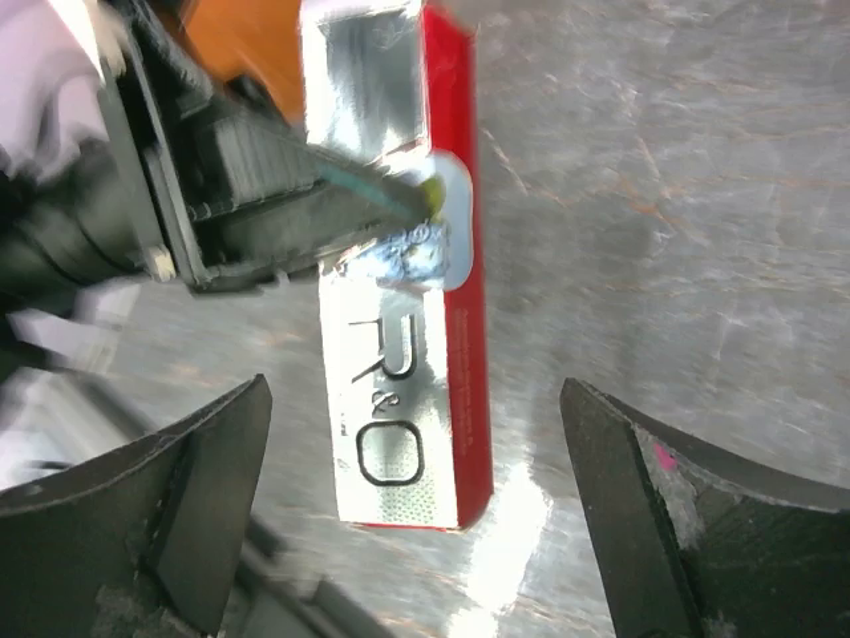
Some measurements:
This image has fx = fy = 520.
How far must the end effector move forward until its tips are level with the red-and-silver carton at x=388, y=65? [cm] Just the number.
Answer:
10.6
